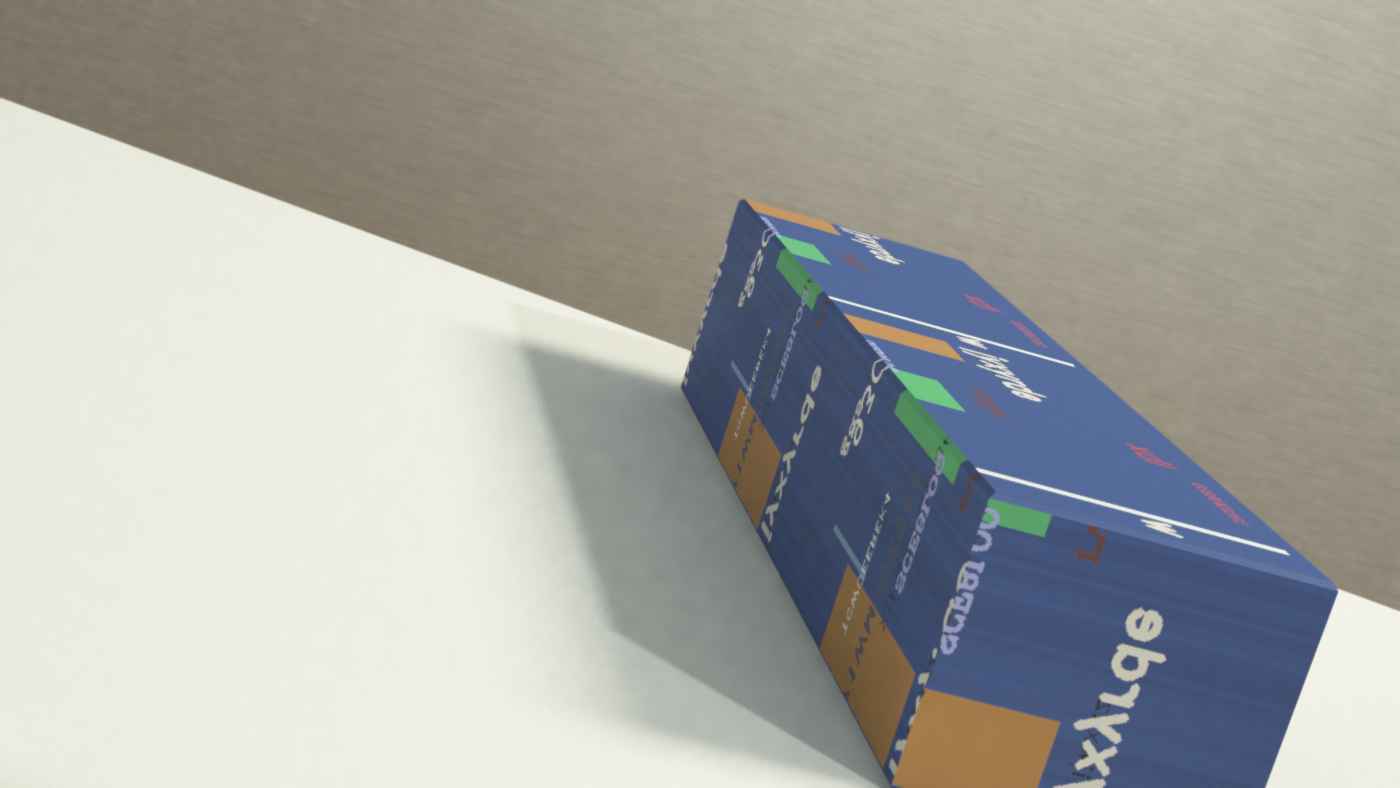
<question>Along the viewing direction, how far away is the box at pixel (990,528)? No need to be exact. Reply in plain English.</question>
<answer>The depth of the box at pixel (990,528) is 31 centimeters.</answer>
<question>Along the viewing direction, how far away is the surface at (1160,467)? No need to be exact. Reply in plain English.</question>
<answer>The depth of the surface at (1160,467) is 36 centimeters.</answer>
<question>Along the viewing direction, how far away is the surface at (1170,431)? No need to be exact. Reply in plain English.</question>
<answer>The depth of the surface at (1170,431) is 321 centimeters.</answer>
<question>Along the viewing direction, how far away is the surface at (824,406)? No need to be exact. Reply in plain English.</question>
<answer>The depth of the surface at (824,406) is 40 centimeters.</answer>
<question>Along the viewing direction, how far away is the surface at (954,691)? No need to be exact. Reply in plain English.</question>
<answer>The depth of the surface at (954,691) is 32 centimeters.</answer>
